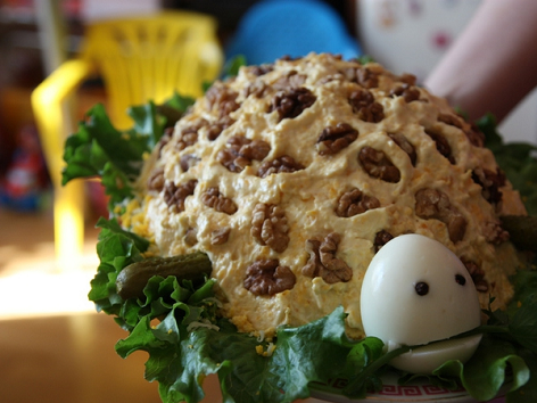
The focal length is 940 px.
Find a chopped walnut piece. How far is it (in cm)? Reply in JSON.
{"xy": [440, 212], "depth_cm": 39.8}
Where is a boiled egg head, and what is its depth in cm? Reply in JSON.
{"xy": [420, 303], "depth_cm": 35.2}
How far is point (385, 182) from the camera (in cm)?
39.7
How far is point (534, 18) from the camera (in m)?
0.54
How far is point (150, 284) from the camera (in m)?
0.38
